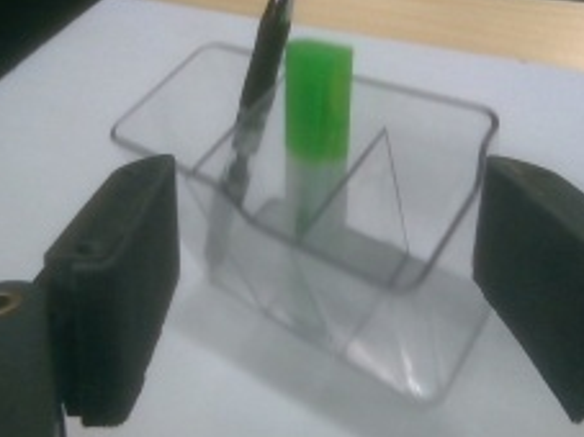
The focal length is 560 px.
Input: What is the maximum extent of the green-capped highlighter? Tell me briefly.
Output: Around 2.5 in, longest side.
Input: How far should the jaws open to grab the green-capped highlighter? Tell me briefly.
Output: About 0.9 in.
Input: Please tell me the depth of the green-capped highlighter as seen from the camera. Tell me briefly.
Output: Depth: 7.4 in.
